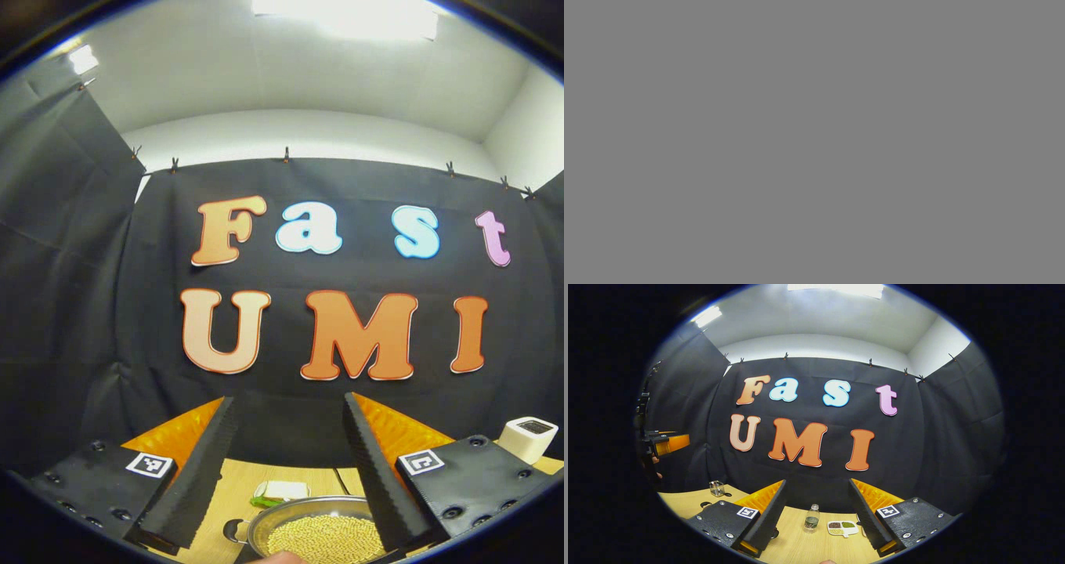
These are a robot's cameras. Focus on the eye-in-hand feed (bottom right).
Less than 50 centimetres from the camera: is that where the spot at pixel column 812, row 494 is?
Answer:
no
In this image, is the spot at pixel column 895, row 422 over 50 centimetres away from the camera?
Answer:
yes
the camera and the spot at pixel column 759, row 380 less than 50 centimetres apart?
Answer:
no
